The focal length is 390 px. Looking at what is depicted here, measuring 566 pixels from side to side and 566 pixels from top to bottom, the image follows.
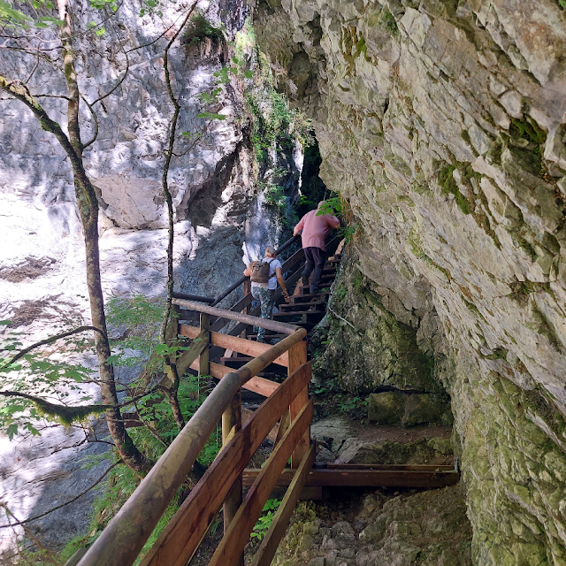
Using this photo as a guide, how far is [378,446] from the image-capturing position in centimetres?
425

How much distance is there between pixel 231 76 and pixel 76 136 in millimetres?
6987

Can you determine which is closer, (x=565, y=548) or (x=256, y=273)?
(x=565, y=548)

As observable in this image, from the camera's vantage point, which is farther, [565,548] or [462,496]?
[462,496]

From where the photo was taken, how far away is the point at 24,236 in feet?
23.6

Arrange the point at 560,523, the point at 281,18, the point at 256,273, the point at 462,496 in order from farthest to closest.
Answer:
the point at 256,273 > the point at 281,18 > the point at 462,496 > the point at 560,523

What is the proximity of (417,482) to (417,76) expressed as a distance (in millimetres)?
3276

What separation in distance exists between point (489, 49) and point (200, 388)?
448cm

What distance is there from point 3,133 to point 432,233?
27.6 ft

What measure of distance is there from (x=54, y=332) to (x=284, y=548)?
19.4 feet

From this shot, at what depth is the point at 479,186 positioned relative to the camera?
1511 millimetres

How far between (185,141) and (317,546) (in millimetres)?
8141

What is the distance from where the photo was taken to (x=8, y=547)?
4.96m

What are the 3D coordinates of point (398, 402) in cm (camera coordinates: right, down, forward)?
(156, 162, 521)

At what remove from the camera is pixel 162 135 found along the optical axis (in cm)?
843

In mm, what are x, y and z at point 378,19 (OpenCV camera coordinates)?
(462, -1267, 1854)

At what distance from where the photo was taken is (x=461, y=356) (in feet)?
10.4

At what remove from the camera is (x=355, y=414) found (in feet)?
18.2

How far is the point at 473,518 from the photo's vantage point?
8.43 feet

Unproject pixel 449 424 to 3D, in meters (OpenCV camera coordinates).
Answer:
(2.05, 1.74, 4.75)

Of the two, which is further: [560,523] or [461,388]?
[461,388]

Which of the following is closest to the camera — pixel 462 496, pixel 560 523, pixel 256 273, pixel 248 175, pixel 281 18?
pixel 560 523

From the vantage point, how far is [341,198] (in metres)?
6.53
